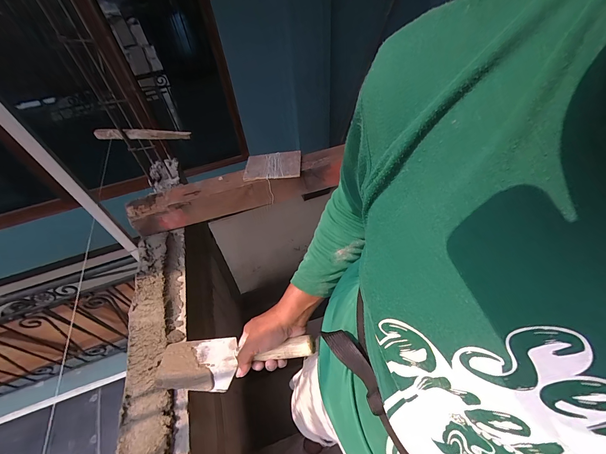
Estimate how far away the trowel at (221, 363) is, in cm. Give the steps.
Edges: (157, 368), (313, 353)
Physical size ≈ 27.4 cm
Apparent size = √((313 − 157)² + (368 − 353)²) = 157 px
Focal length ≈ 290 px
Distance from the camera = focal length × physical size / apparent size = 290 × 27.4 / 157 = 50.6 cm
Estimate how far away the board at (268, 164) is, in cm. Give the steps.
Edges: (244, 168), (301, 164)
Physical size ≈ 18.4 cm
Apparent size = √((301 − 244)² + (168 − 164)²) = 57 px
Distance from the camera = focal length × physical size / apparent size = 290 × 18.4 / 57 = 93.6 cm
